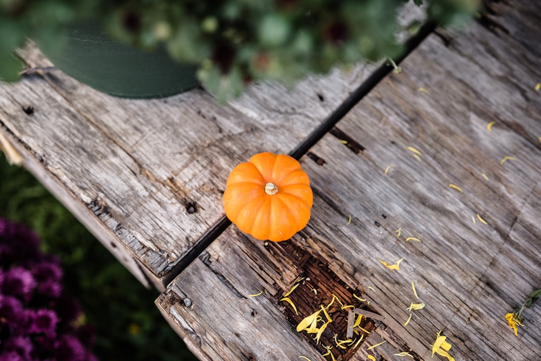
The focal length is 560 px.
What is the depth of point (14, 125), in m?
0.53
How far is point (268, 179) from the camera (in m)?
0.50
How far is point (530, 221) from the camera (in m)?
0.53
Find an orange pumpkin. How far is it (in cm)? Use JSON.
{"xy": [268, 196], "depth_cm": 49.4}
